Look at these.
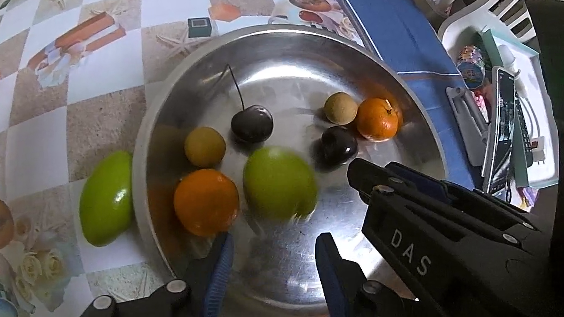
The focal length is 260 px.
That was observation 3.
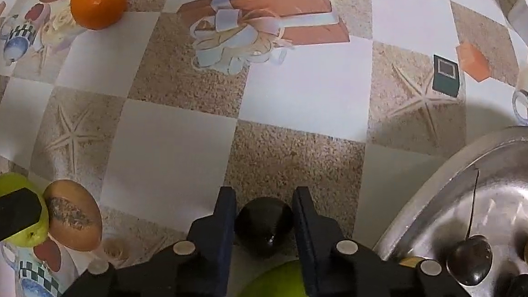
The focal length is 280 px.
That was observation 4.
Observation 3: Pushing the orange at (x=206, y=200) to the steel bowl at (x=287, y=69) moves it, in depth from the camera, farther
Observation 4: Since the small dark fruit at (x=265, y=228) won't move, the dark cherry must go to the left in the image to meet it.
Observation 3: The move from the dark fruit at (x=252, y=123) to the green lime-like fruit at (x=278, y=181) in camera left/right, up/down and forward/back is 0.016 m to the right, 0.036 m down and 0.018 m back.
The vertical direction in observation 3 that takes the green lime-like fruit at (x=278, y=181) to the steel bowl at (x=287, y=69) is up.
